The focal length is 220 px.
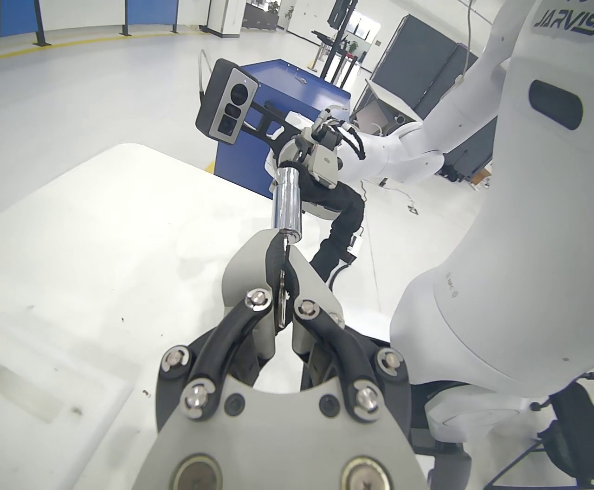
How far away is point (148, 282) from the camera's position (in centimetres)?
37.2

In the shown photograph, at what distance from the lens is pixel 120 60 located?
2.325 metres

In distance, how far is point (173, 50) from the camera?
3.109 meters

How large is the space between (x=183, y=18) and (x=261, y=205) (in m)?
5.147

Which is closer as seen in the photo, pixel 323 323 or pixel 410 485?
pixel 410 485

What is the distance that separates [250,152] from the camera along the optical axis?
781 millimetres

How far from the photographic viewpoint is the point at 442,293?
0.311 m

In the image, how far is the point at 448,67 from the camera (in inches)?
100.33

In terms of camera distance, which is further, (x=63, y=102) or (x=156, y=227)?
(x=63, y=102)

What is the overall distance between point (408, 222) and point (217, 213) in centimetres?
218.1

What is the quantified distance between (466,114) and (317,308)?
448mm

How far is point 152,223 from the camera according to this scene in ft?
1.477

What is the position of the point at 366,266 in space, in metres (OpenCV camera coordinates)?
(0.566, 0.122, 1.511)

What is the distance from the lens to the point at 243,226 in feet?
1.766

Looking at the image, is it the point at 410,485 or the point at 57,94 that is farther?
the point at 57,94

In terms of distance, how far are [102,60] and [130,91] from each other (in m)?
0.829

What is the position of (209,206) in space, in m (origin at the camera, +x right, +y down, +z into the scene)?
(-0.181, -0.104, 0.543)

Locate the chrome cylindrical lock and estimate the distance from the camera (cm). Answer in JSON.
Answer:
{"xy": [287, 206], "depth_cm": 14.2}
